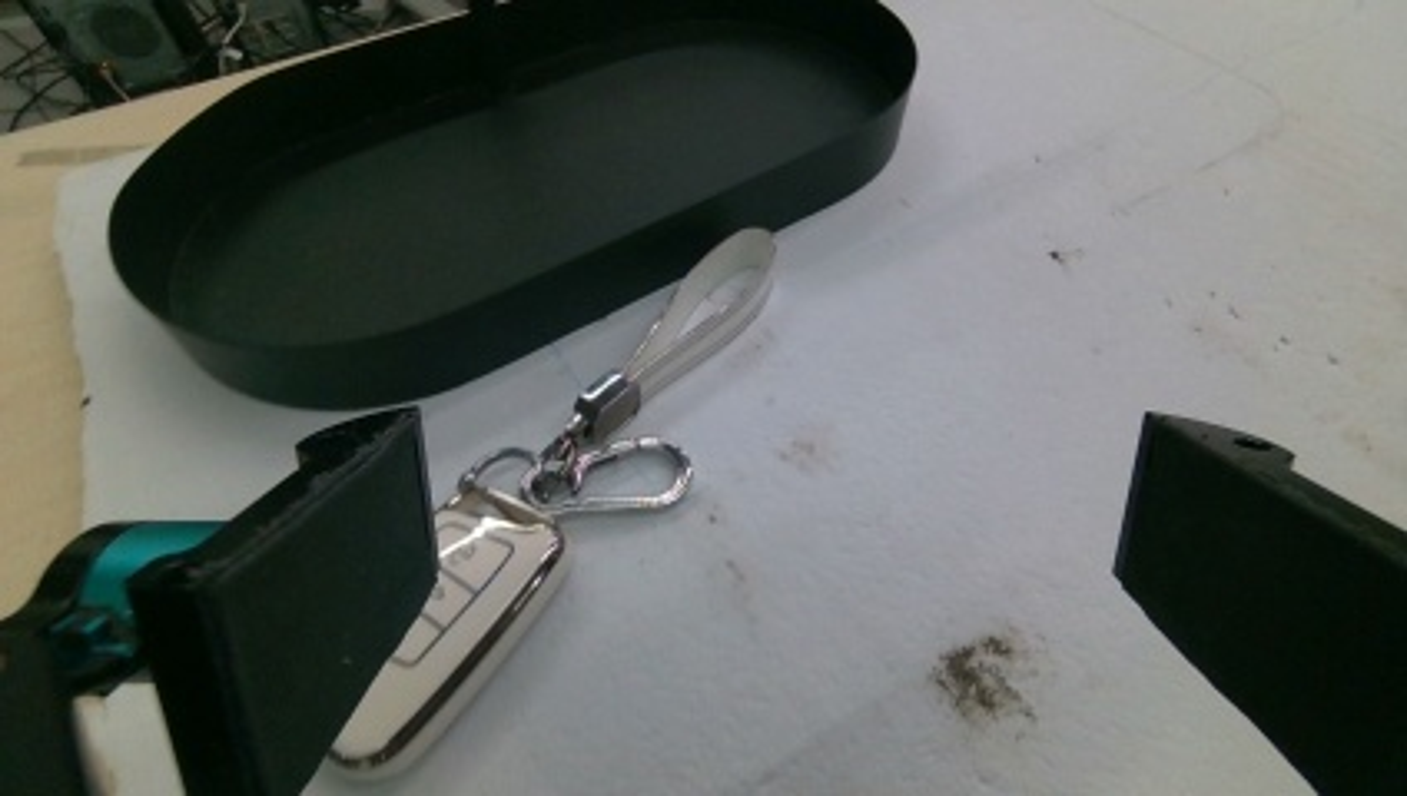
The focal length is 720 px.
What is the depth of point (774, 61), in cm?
33.1
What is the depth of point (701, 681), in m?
0.17
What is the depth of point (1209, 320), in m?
0.24
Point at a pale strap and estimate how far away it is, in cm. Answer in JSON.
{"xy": [698, 326], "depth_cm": 21.8}
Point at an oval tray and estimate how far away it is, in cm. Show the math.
Location: (496, 200)
Edges: (143, 307), (911, 38)
Size in the image = sqrt((911 - 143)^2 + (307 - 38)^2) = 814 px
Actual size: about 29.5 cm
Distance from the camera = focal length * actual size / size in the image = 720 * 29.5 / 814 = 26.1 cm
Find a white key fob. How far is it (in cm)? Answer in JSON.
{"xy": [446, 641], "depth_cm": 15.9}
